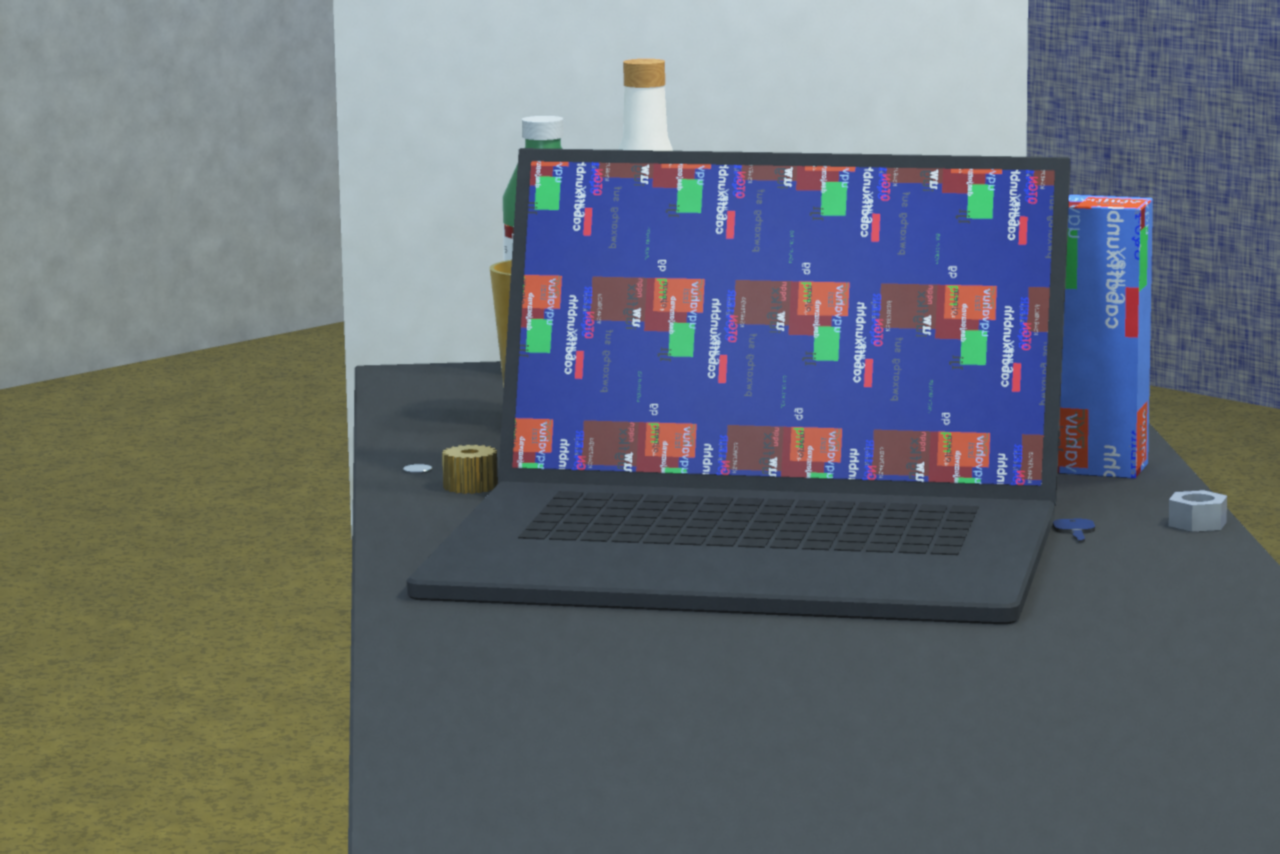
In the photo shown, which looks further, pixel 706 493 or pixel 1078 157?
pixel 1078 157

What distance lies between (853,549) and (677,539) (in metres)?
0.11

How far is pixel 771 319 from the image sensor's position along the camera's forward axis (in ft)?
7.51

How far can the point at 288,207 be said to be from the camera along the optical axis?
22.120 ft

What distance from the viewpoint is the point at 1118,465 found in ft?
7.68

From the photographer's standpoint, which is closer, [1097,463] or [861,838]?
[861,838]

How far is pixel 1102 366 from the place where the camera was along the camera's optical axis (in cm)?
233.1

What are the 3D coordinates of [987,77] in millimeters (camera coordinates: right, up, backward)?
(284, 286, -2985)

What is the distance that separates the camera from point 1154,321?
621.7 centimetres

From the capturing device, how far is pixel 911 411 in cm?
226.6

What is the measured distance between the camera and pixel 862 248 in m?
2.29

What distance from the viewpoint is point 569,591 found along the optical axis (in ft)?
6.79

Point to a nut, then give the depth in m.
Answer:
(1197, 511), 2.209 m

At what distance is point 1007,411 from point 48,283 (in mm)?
4328

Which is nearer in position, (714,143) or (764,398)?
(764,398)

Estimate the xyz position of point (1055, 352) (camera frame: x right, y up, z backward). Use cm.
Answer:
(25.7, 4.6, -225.4)

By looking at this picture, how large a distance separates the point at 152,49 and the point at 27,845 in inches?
104.56

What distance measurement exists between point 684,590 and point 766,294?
0.30 m

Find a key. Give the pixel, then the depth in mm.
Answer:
[1074, 527], 2215 mm
